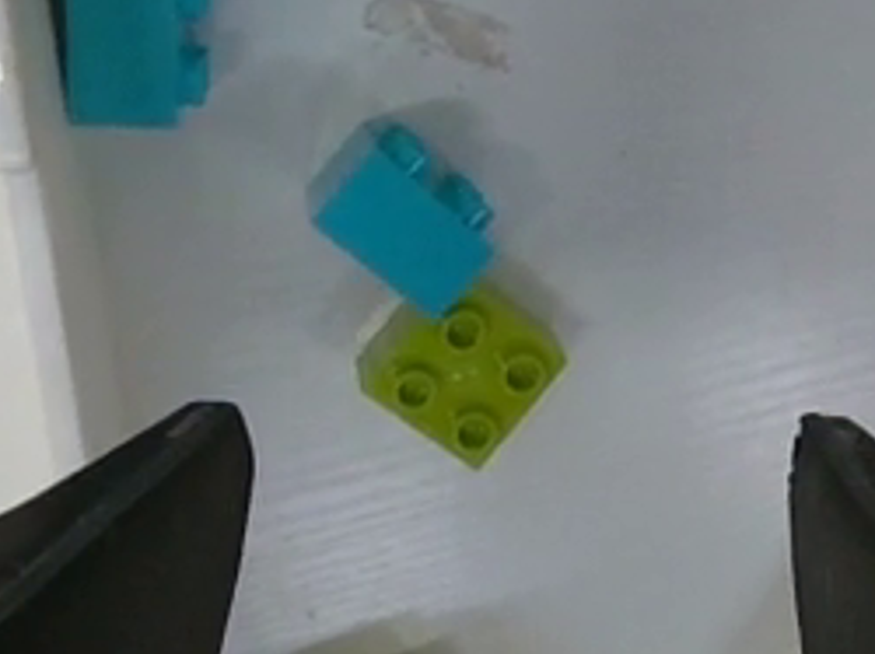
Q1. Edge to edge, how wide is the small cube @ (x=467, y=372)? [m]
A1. 0.034 metres

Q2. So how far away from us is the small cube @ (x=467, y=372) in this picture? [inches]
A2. 11.3 inches

